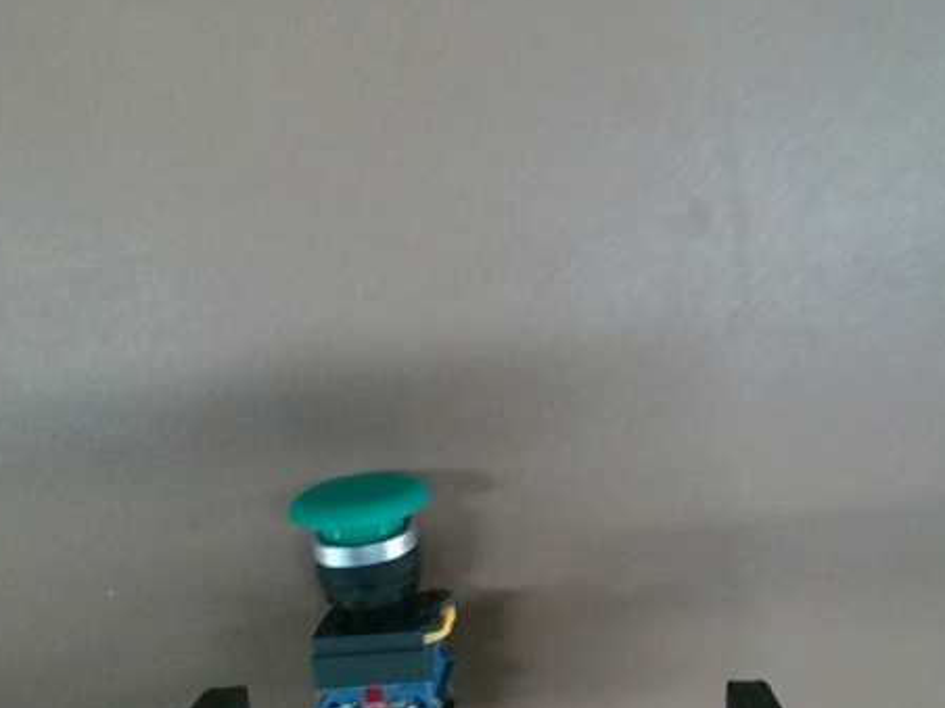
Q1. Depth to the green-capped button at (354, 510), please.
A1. 215 millimetres

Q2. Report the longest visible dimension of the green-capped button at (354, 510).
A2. 37 millimetres

